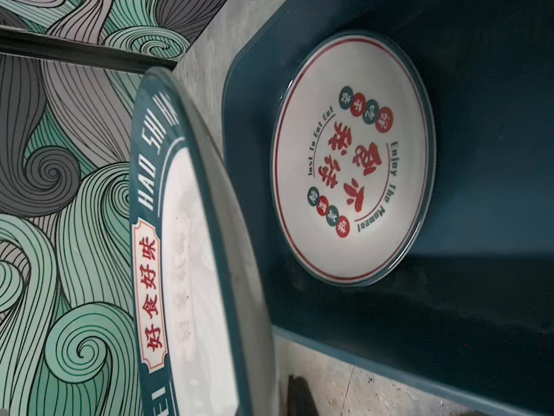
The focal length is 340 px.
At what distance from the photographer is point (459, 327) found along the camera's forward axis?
218 mm

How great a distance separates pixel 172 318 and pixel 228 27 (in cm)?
44.7

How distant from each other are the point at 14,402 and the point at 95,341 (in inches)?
5.88

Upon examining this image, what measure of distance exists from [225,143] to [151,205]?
19.3cm

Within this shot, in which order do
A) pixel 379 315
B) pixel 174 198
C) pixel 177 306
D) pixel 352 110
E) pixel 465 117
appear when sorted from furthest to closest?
pixel 352 110 → pixel 379 315 → pixel 465 117 → pixel 177 306 → pixel 174 198

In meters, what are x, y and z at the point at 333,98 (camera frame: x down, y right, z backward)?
(-0.093, 0.051, -0.309)

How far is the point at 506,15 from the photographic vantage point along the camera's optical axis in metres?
0.201

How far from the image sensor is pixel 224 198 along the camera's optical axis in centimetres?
7.8

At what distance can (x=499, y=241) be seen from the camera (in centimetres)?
21.1

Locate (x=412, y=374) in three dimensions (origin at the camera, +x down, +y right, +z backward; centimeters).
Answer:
(8.3, 7.2, -18.7)

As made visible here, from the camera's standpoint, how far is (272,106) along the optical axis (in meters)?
0.372

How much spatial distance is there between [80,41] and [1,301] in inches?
18.75

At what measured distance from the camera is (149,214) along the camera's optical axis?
0.187 meters

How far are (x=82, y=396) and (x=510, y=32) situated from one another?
832mm

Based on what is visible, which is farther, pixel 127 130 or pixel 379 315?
pixel 127 130

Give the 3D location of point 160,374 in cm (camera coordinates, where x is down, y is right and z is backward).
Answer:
(9.2, -7.0, -20.7)

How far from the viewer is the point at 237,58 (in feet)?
1.097

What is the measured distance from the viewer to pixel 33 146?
643mm

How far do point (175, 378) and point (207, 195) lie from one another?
15.4 cm

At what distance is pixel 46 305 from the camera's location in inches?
25.51

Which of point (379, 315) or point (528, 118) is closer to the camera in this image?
point (528, 118)

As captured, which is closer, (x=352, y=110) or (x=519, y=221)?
(x=519, y=221)

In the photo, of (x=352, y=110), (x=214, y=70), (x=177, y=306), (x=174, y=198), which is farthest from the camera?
(x=214, y=70)
